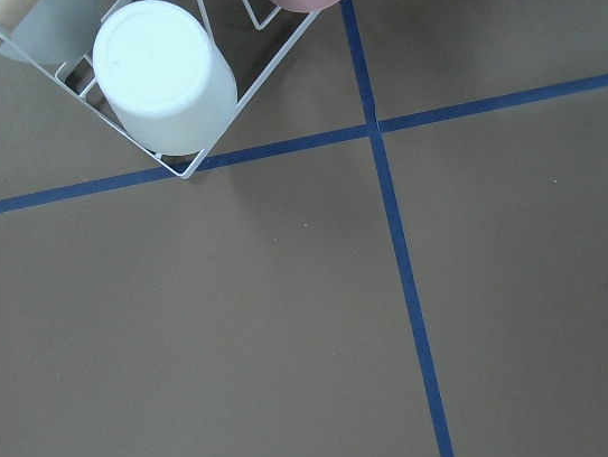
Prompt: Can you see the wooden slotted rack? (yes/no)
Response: no

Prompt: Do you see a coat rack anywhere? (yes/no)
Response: no

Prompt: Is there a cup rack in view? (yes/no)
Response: yes

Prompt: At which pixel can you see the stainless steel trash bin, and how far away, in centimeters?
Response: can't see any stainless steel trash bin

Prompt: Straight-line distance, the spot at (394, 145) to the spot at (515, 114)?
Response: about 9.7 centimetres

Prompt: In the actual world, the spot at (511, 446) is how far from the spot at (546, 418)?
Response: about 3.4 centimetres

